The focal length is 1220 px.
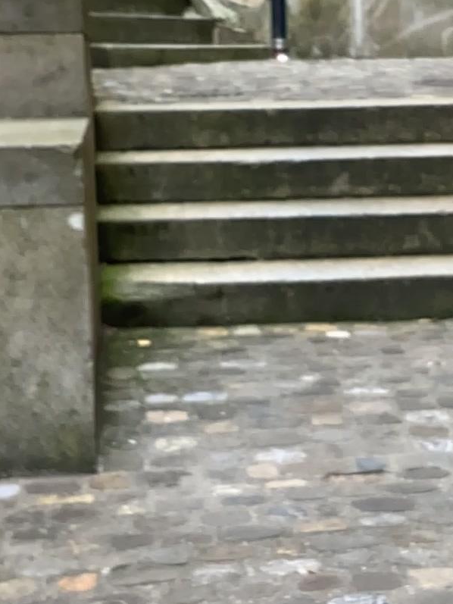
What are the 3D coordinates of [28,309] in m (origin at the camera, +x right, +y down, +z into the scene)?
(-0.39, 0.01, 2.42)

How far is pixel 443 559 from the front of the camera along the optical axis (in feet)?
6.61

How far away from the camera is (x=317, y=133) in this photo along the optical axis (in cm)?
450

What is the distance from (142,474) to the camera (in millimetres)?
2463

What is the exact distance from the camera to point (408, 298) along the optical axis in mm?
3808

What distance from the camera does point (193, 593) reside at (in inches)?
75.5

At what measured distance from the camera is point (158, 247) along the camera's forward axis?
3.96 meters

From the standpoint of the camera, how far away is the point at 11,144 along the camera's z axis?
2353 millimetres

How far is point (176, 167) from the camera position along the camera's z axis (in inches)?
168

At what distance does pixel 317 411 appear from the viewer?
2.84 metres

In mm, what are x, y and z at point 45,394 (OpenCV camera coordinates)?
(-359, 184, 2463)
